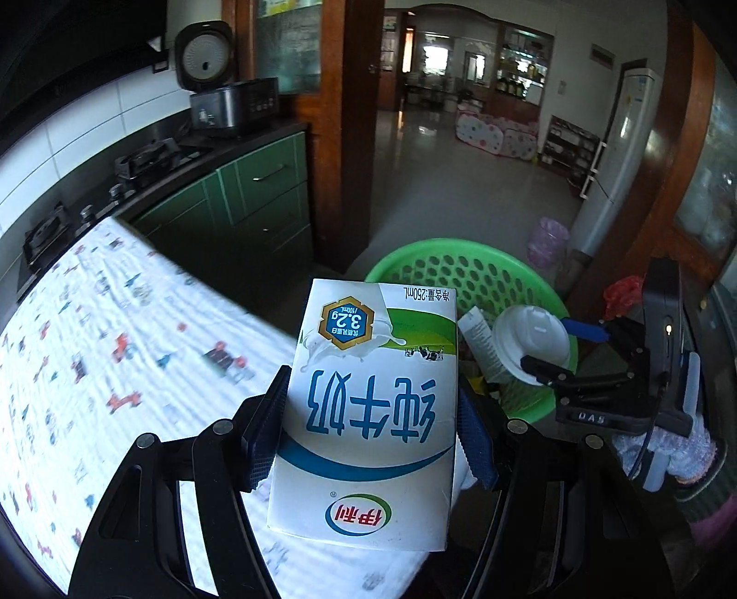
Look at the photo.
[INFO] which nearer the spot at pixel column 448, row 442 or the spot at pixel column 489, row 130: the spot at pixel column 448, row 442
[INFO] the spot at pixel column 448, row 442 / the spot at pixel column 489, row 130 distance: 3.8 m
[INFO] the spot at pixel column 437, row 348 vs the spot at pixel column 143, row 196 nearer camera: the spot at pixel column 437, row 348
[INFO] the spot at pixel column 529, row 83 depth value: 2.9 m
